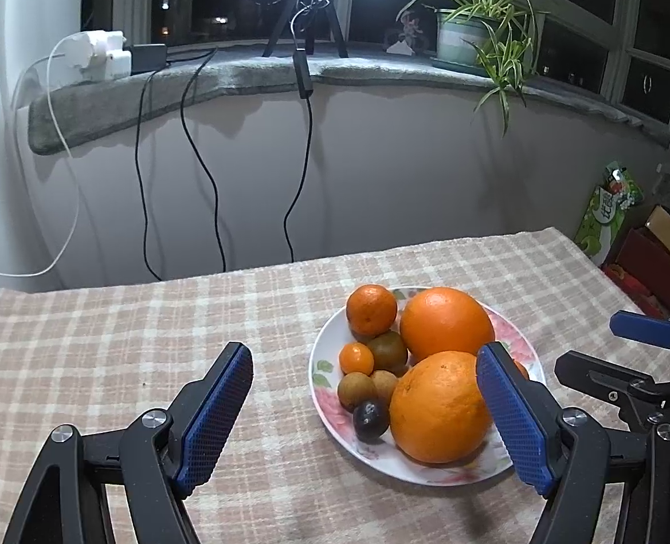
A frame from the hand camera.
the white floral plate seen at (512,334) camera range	26.9cm
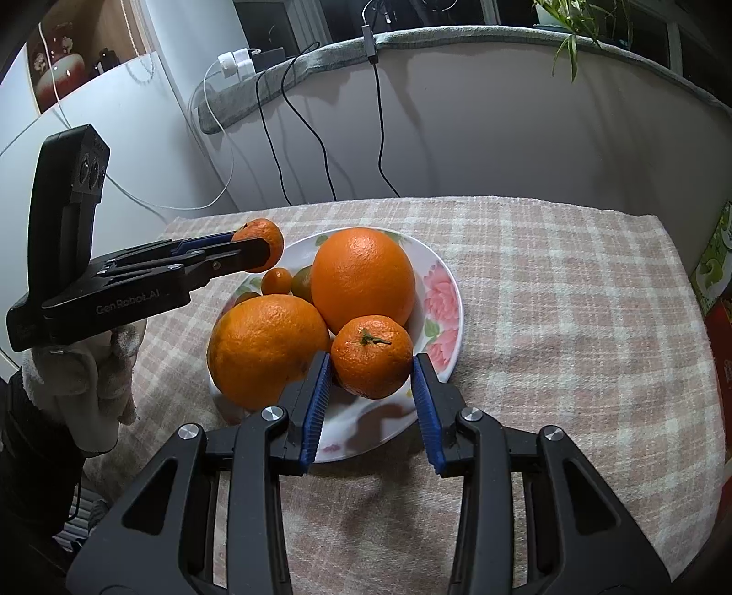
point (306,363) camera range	13.6cm
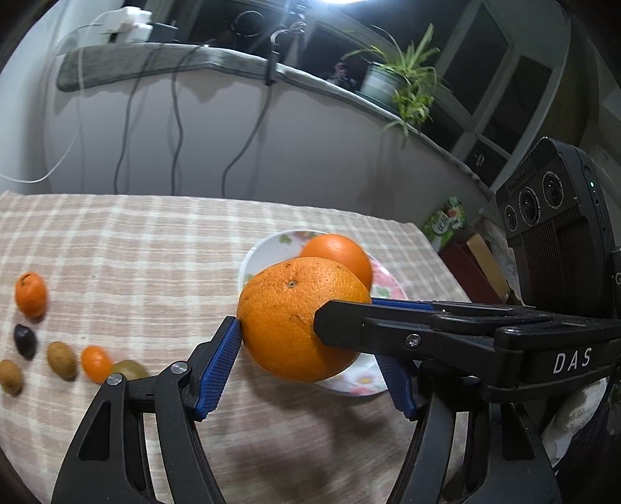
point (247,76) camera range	31.7cm
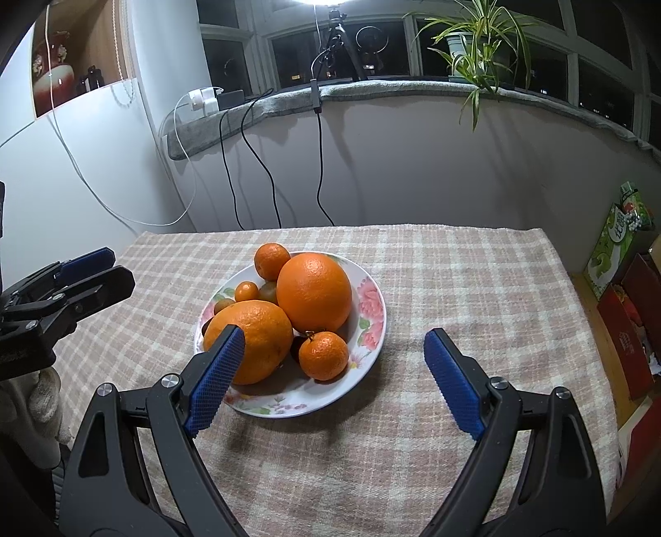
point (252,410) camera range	15.3cm
